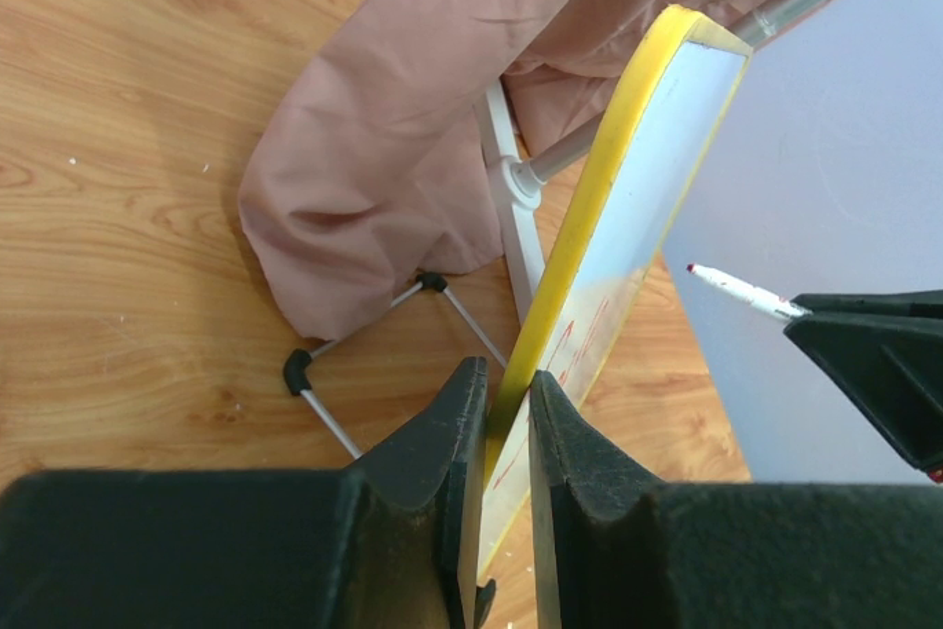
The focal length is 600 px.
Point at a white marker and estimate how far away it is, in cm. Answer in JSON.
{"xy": [753, 295], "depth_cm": 25.4}
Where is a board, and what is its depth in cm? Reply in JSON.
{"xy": [672, 68], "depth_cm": 11.5}
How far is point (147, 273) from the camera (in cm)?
27.2
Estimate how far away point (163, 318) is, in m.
0.269
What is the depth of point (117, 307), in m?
0.256
